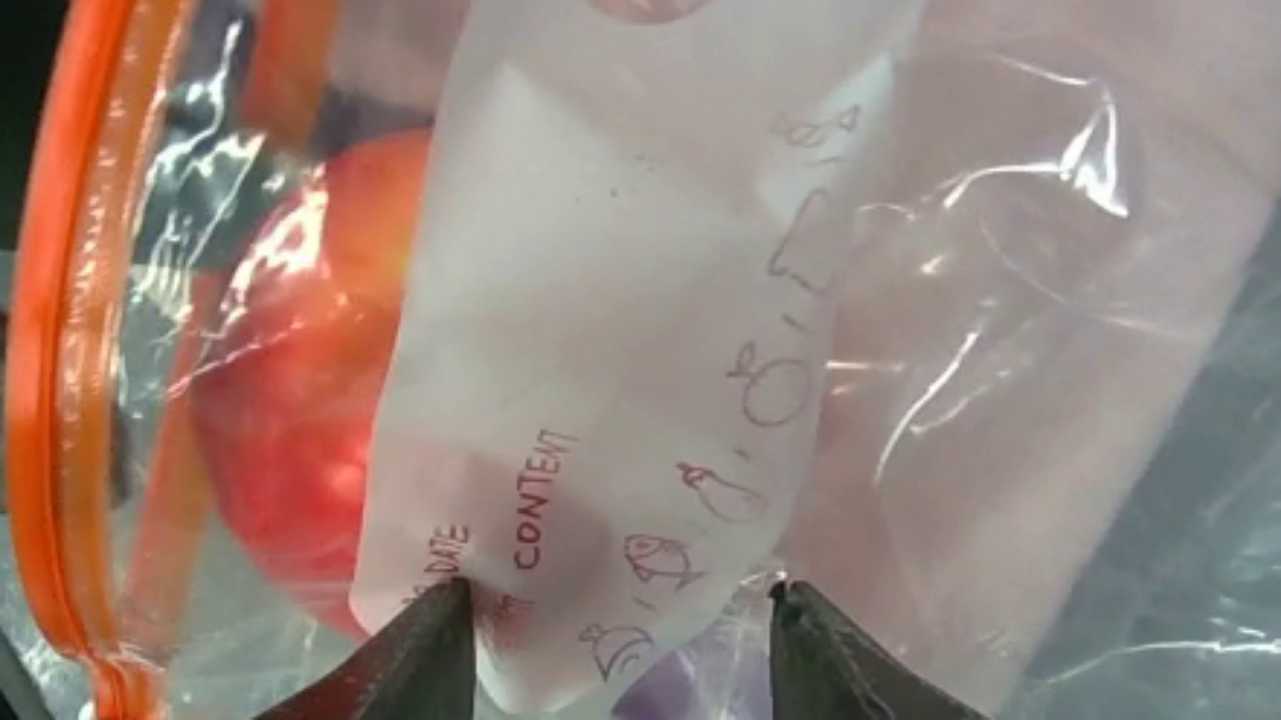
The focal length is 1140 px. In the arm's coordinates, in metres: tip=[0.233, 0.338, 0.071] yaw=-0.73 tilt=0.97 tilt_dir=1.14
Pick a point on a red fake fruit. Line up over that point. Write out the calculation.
Red fake fruit: pixel (358, 216)
Going straight down, the gripper lands at: (619, 596)
Gap right in the image ≈ -0.022 m
Gap up in the image ≈ 0.047 m
Image right, in the arm's axes = (cos(yaw), sin(yaw)) = (cos(-0.73), sin(-0.73)) = (0.745, -0.667)
Image up, in the arm's axes = (-sin(yaw), cos(yaw)) = (0.667, 0.745)
Move = gap right * image right + gap up * image up = -0.022 * (0.745, -0.667) + 0.047 * (0.667, 0.745) = (0.015, 0.050) m
Target = tip + move = (0.233, 0.338) + (0.015, 0.050) = (0.248, 0.388) m
Distance to move = sqrt(0.015^2 + 0.050^2) = 0.052 m
Lined up before moving (within 0.02 m)? 0.052 >= 0.02, so no
